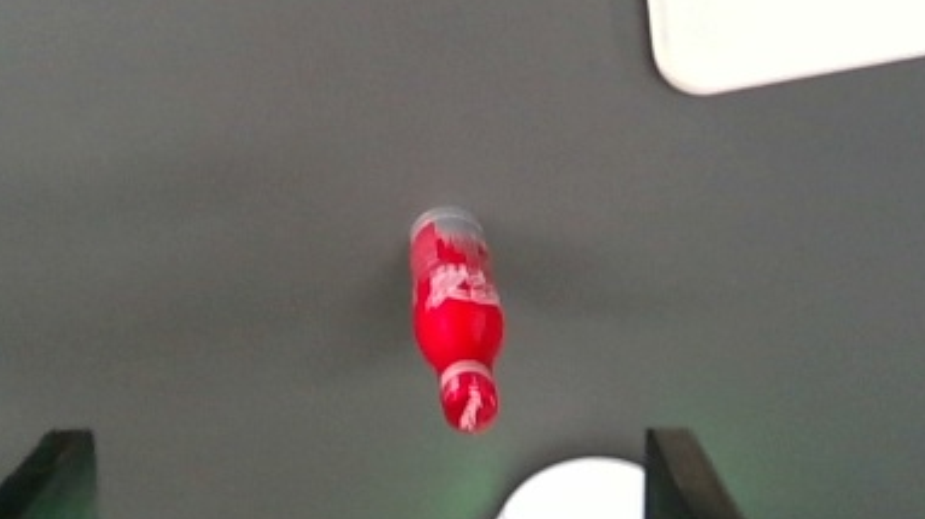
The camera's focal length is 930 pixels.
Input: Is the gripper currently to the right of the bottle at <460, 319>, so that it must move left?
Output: No
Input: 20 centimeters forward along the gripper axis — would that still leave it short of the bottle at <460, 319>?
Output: Yes
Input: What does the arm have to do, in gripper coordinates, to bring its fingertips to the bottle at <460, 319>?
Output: 3.0 centimeters to the right, 9.6 centimeters down, 34.1 centimeters forward
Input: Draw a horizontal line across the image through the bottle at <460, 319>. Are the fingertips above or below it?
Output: Below
